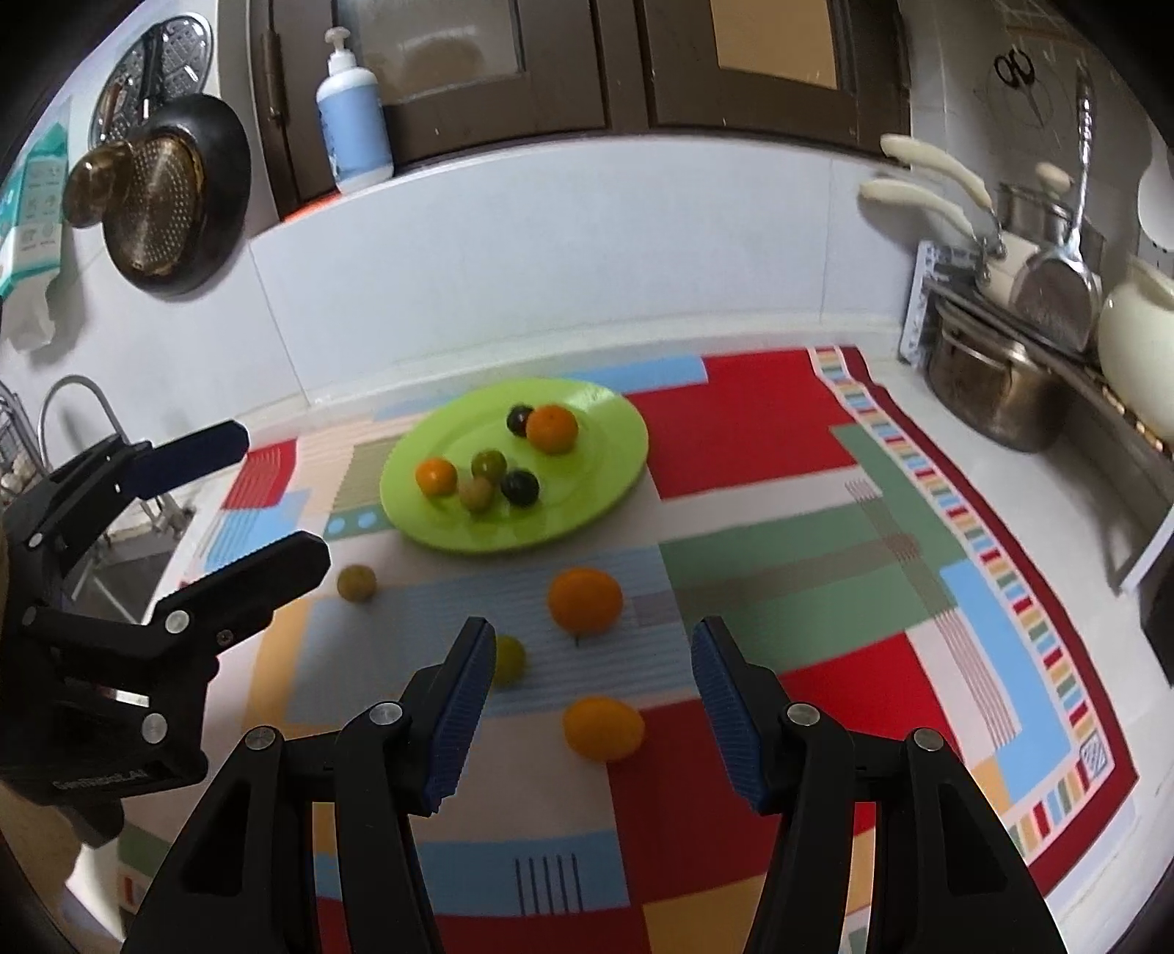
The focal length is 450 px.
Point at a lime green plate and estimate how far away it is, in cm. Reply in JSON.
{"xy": [585, 481], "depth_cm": 33.2}
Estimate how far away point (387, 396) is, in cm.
42.6
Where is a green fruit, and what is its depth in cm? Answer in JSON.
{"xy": [511, 654], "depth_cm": 22.2}
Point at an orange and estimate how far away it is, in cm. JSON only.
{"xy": [585, 601], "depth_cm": 22.9}
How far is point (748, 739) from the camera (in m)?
0.072
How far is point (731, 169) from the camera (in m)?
0.324
